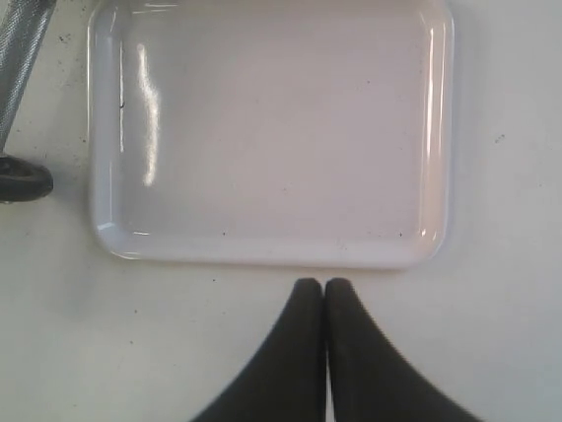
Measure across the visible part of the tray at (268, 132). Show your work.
True size ≈ 26.7 cm
Edges: (90, 134), (449, 134)
Apparent size = 449 - 90 = 359 px
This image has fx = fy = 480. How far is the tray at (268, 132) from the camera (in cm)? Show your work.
Distance from the camera = focal length * true size / apparent size = 480 * 26.7 / 359 = 35.7 cm
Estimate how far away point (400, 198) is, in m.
0.350
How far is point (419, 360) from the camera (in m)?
0.345
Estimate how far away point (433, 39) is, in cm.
35.3
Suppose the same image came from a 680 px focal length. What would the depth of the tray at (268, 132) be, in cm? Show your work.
Distance from the camera = focal length * true size / apparent size = 680 * 26.7 / 359 = 50.6 cm
